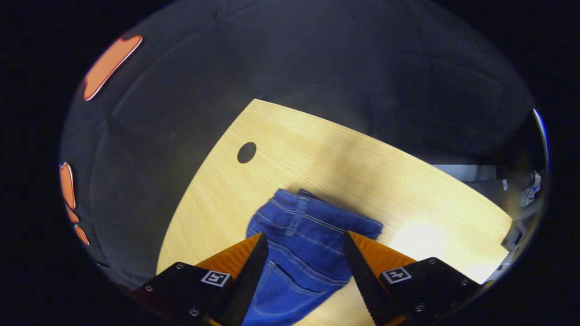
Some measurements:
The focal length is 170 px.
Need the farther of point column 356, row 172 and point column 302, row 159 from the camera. Point column 302, row 159.
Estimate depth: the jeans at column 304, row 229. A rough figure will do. About 218 mm.
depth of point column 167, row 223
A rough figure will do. About 418 mm.
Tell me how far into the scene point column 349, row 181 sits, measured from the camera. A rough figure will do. About 232 mm.
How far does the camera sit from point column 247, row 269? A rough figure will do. About 84 mm.
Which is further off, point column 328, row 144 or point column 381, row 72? Point column 381, row 72.
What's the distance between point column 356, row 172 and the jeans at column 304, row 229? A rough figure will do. About 123 mm.
